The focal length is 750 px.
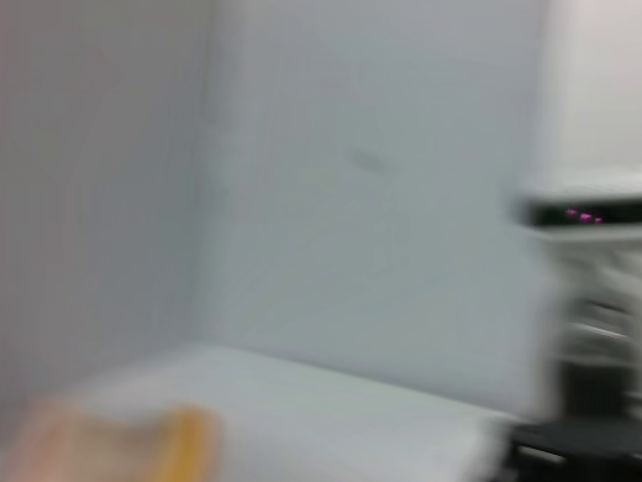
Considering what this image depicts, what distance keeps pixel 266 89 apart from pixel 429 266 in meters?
0.306

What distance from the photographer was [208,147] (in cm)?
99.5

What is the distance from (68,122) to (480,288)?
50.8cm

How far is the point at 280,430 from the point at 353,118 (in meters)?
0.415

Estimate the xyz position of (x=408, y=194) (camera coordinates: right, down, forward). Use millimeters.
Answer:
(107, -57, 931)

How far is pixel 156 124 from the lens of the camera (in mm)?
896

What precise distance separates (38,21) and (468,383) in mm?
626

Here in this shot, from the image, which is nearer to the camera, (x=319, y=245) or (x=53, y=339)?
(x=53, y=339)

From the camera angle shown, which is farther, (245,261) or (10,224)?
(245,261)

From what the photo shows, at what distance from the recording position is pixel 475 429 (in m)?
0.803

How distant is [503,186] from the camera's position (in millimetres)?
905

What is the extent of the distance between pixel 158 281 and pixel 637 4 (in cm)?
113.7

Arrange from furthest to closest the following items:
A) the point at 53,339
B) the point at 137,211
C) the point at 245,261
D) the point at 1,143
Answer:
1. the point at 245,261
2. the point at 137,211
3. the point at 53,339
4. the point at 1,143

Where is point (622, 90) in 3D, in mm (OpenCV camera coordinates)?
(602, -300, 1548)

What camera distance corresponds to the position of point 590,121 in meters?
1.568

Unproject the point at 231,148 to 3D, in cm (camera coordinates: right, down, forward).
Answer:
(-11.8, -12.1, 98.5)

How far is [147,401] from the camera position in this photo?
0.729 m

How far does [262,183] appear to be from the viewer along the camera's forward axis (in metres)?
0.978

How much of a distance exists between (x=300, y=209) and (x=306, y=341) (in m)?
0.172

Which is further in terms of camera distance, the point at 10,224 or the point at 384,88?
the point at 384,88

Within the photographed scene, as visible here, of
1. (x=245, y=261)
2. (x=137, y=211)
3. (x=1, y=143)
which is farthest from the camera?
(x=245, y=261)

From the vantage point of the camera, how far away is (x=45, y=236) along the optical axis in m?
0.714

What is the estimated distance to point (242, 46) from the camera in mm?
970
